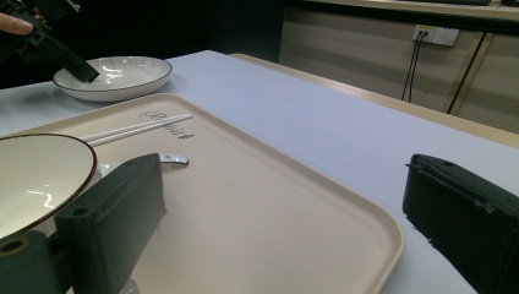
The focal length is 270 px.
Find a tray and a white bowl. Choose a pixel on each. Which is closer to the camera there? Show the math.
Tray: at (267, 229), depth ~ 21.3 cm
White bowl: at (132, 75), depth ~ 50.1 cm
Comparison: 21.3 < 50.1
Answer: tray
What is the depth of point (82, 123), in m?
0.343
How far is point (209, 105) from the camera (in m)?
0.408
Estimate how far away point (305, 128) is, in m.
0.357
